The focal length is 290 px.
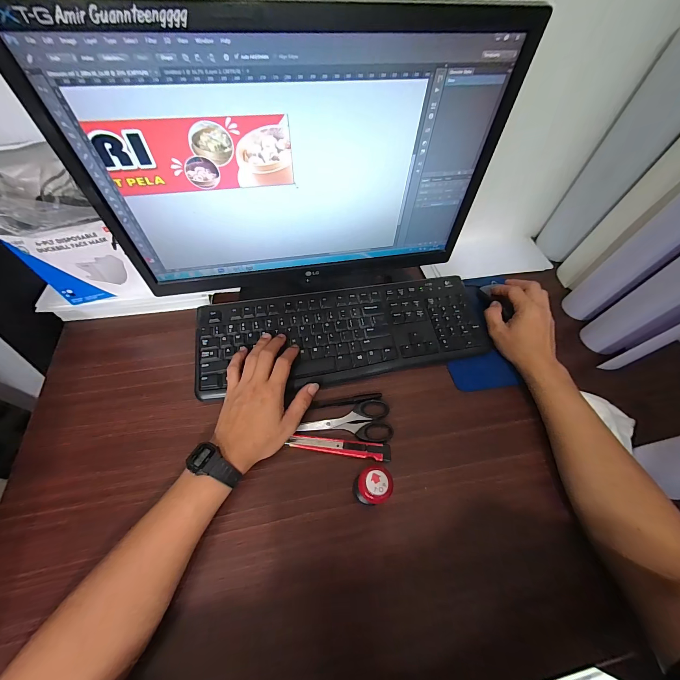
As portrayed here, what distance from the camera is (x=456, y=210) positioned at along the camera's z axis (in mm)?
392

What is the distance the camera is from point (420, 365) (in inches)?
17.36

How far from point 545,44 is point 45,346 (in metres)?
0.893

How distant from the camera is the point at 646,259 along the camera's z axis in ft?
1.321

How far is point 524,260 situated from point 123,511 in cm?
76.2

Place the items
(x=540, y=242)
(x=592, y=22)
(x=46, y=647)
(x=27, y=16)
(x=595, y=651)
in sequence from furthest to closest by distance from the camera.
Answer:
1. (x=540, y=242)
2. (x=592, y=22)
3. (x=595, y=651)
4. (x=46, y=647)
5. (x=27, y=16)

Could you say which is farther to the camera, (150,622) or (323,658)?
(323,658)

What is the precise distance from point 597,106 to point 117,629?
32.82 inches

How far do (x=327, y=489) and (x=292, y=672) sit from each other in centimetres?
16.8

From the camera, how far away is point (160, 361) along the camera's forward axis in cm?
45.3

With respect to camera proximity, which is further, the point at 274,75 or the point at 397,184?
the point at 397,184

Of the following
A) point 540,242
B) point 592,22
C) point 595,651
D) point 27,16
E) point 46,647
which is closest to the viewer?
point 27,16

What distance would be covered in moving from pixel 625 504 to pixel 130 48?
602 millimetres

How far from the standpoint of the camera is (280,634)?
30.2 centimetres

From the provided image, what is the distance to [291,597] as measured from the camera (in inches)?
12.51

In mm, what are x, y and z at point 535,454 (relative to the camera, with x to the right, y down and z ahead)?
(258, 152, 384)

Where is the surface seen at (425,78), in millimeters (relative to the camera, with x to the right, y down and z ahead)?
(79, -241, 268)

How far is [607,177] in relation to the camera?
0.467m

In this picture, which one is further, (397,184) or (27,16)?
(397,184)

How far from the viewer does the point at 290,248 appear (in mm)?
401

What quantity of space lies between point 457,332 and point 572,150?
1.189 feet

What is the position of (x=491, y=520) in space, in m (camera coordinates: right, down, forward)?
(0.182, 0.218, 0.351)

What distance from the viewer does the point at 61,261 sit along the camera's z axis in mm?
367
